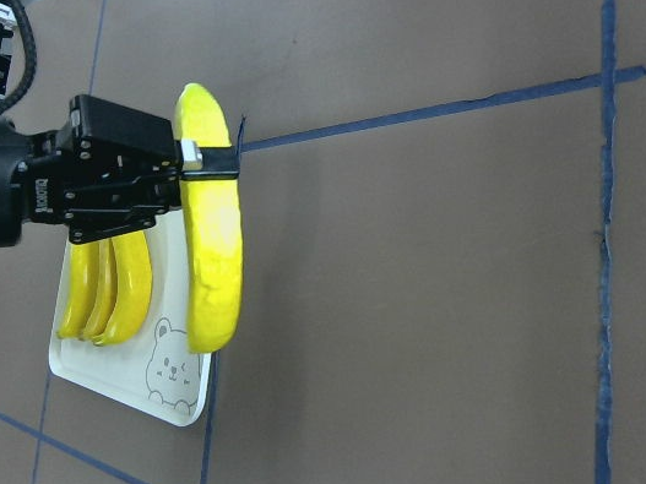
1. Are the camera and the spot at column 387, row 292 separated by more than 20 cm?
yep
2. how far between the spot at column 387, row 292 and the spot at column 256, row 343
approx. 17 cm
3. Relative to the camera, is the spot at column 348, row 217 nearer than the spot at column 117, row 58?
yep
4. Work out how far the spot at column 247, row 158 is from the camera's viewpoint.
approx. 64 cm
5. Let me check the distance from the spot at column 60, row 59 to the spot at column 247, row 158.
approx. 62 cm
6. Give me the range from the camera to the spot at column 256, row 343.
approx. 59 cm
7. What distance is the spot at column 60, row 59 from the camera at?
approx. 105 cm
